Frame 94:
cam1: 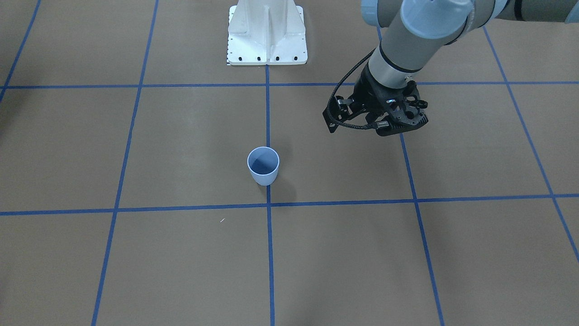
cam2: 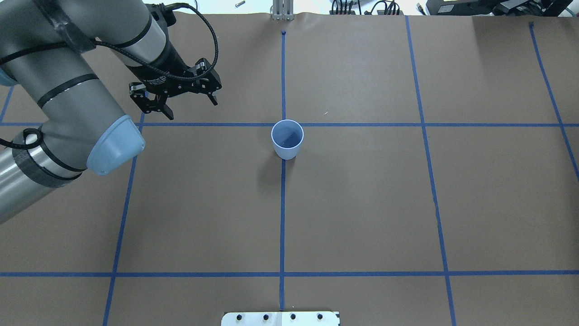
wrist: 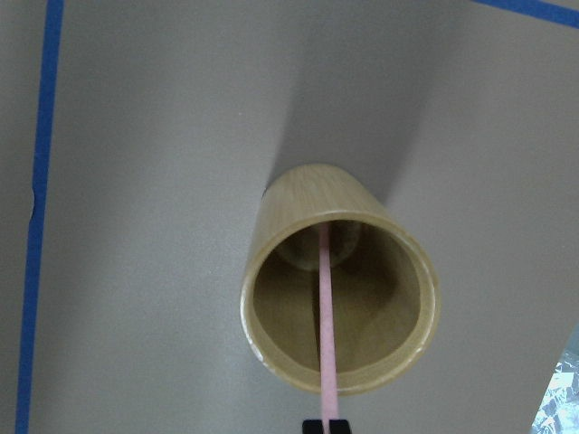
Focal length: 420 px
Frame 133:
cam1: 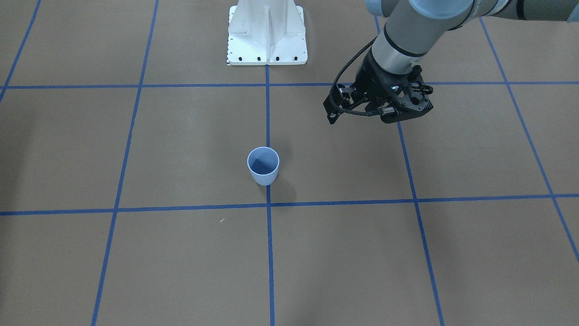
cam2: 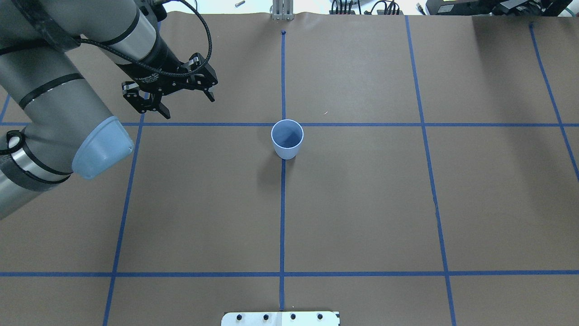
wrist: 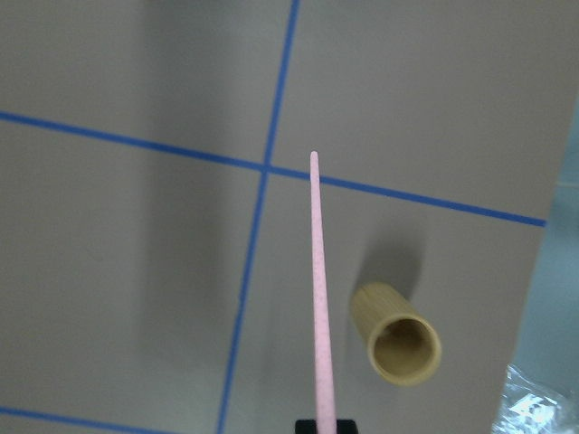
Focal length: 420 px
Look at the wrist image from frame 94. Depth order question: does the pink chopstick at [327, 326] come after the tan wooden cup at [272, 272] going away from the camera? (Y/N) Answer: N.
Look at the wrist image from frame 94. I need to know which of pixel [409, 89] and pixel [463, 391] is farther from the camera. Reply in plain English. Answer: I'd go with pixel [463, 391].
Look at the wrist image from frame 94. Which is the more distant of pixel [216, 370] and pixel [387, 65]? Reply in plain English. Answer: It would be pixel [216, 370].
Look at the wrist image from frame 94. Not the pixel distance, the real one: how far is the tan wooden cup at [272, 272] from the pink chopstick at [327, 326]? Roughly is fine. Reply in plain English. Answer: I get 0.08 m.
